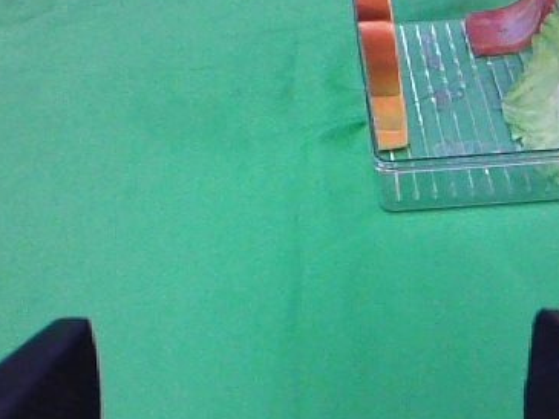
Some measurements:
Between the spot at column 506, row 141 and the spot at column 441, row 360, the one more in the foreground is the spot at column 441, row 360.
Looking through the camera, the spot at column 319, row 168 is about 18.4 inches away.
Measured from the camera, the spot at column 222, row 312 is 16.2 inches away.
